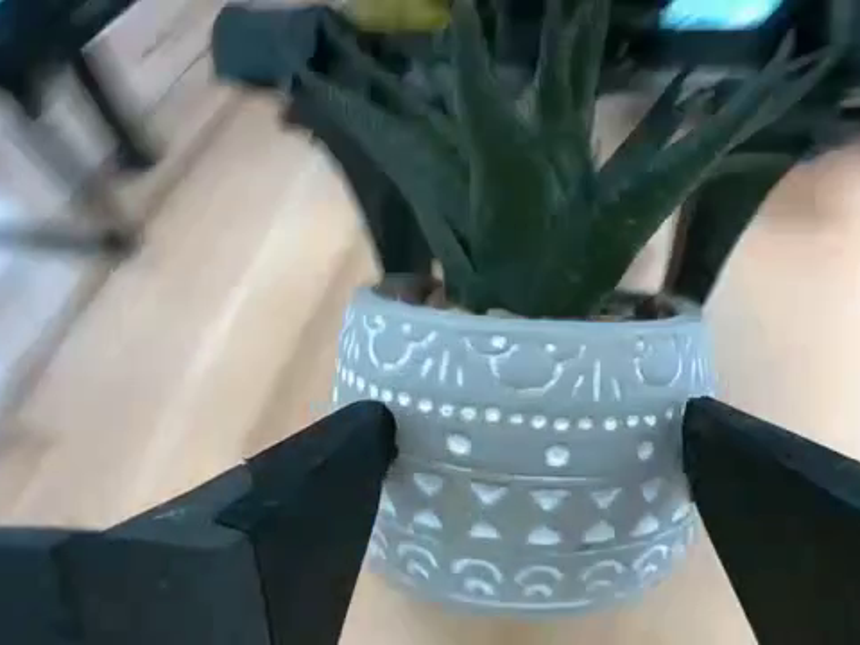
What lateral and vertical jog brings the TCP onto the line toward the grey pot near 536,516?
Right by 0.0in, down by 0.4in.
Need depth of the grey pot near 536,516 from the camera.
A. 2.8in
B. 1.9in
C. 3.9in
C
